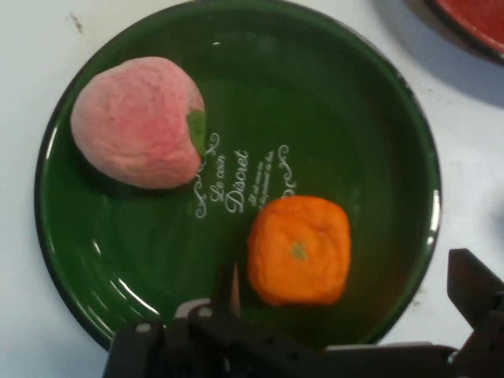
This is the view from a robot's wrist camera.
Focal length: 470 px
Q: 4.3 cm of clearance, enough for the peach near (138,127)? Yes or no?
A: No.
Q: Distance, the green plate near (323,120) to the peach near (138,127), in centimeters?
A: Roughly 11.6 cm in a straight line.
Q: Work out how far the peach near (138,127) is from the camera's viewpoint. Measure in centimeters.
A: Roughly 24.0 cm from the viewpoint.
